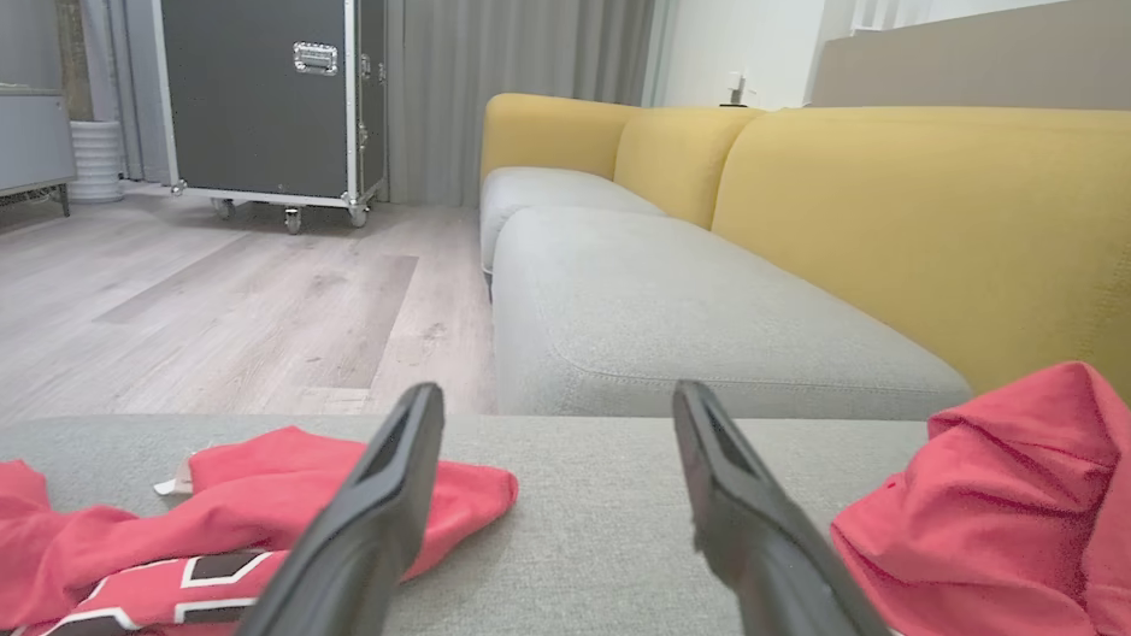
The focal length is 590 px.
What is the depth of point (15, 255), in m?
1.824
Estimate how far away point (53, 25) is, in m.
2.555
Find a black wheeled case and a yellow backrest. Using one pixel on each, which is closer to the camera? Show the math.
Black wheeled case: at (264, 37), depth ~ 215.3 cm
Yellow backrest: at (989, 219), depth ~ 78.0 cm
Comparison: 78.0 < 215.3
Closer to the camera: yellow backrest
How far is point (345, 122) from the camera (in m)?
2.313
